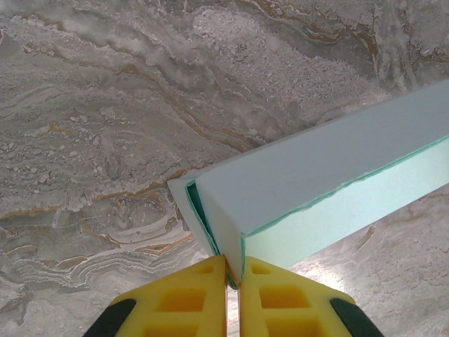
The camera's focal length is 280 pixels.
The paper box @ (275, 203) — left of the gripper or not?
no

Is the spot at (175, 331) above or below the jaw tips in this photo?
below

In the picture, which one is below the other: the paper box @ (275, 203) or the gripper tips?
the gripper tips

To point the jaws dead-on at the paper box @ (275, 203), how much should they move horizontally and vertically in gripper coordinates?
1.4 cm right / 2.4 cm up

